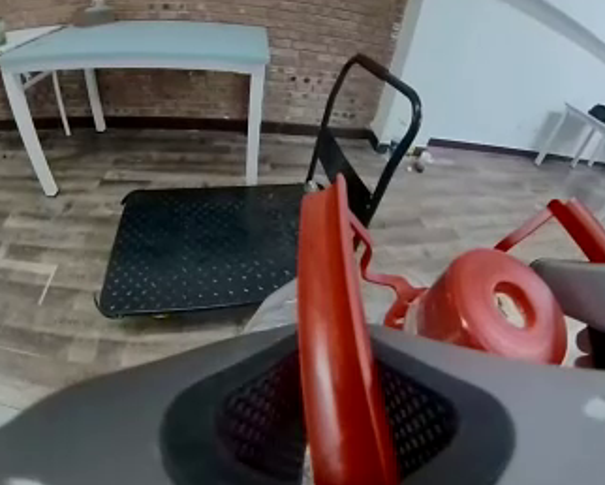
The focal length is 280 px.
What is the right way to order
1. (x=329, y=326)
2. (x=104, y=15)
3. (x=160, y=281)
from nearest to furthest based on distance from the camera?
(x=329, y=326)
(x=160, y=281)
(x=104, y=15)

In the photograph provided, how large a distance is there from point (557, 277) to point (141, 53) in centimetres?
124.4

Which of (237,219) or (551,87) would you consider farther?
(551,87)

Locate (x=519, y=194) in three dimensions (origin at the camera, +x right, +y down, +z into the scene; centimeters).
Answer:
(178.6, -32.9, 193.7)

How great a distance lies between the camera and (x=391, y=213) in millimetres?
1577

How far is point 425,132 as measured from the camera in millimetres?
1912

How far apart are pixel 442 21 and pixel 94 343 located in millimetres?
2402

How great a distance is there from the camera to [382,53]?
161.8 centimetres

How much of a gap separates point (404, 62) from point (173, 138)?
1.642 m

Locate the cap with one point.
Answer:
(495, 307)

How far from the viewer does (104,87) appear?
153.8cm

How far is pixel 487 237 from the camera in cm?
154.2

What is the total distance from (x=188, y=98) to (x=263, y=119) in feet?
1.802

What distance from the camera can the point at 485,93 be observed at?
1.884 m

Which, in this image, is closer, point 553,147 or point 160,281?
point 160,281

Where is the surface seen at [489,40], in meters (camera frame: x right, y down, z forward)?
(1.440, -1.499, 1.538)

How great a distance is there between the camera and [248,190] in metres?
1.269

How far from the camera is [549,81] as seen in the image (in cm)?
183.2
